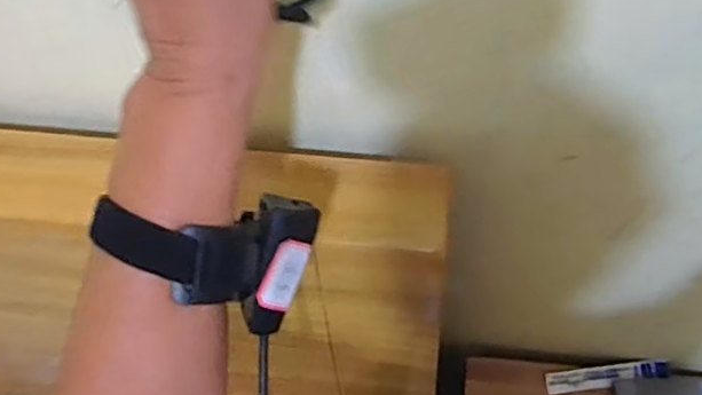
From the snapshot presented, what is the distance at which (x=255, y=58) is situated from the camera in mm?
308

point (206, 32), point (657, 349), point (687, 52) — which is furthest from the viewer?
point (657, 349)

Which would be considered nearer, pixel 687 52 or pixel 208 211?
pixel 208 211

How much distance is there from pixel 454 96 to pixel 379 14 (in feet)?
0.298

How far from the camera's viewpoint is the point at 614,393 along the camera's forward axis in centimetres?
92.7

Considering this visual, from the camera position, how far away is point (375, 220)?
489 millimetres

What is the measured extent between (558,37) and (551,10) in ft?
0.083

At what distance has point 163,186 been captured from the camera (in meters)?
0.307

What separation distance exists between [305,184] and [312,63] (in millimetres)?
96

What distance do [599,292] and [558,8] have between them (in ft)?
1.461

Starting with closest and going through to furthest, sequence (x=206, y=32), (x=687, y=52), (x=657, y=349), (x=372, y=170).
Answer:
(x=206, y=32), (x=687, y=52), (x=372, y=170), (x=657, y=349)

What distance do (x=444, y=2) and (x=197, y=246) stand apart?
0.198 metres

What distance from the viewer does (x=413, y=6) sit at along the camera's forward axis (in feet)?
1.279

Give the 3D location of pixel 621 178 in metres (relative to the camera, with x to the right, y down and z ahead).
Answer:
(0.222, -0.016, 0.530)

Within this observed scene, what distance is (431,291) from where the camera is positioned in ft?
1.707

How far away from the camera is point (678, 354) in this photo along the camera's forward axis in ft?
3.054

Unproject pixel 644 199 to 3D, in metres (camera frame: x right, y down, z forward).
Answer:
(0.253, 0.002, 0.556)

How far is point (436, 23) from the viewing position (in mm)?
402

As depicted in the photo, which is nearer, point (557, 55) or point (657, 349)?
point (557, 55)

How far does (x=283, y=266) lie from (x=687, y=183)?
0.353m

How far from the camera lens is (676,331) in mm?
906

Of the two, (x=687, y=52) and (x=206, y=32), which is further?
(x=687, y=52)

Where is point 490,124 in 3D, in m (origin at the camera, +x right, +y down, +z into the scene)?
(0.105, -0.055, 0.490)
